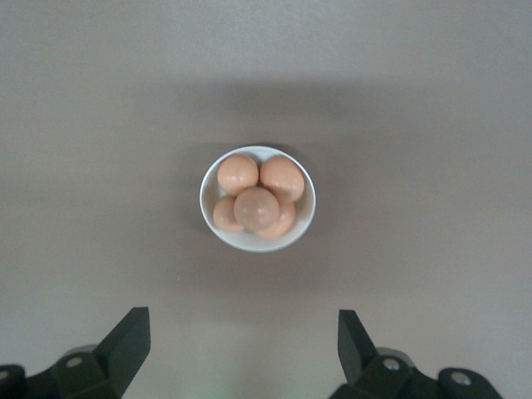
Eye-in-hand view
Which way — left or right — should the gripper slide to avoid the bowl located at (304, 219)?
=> left
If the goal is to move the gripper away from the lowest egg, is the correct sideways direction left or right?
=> right
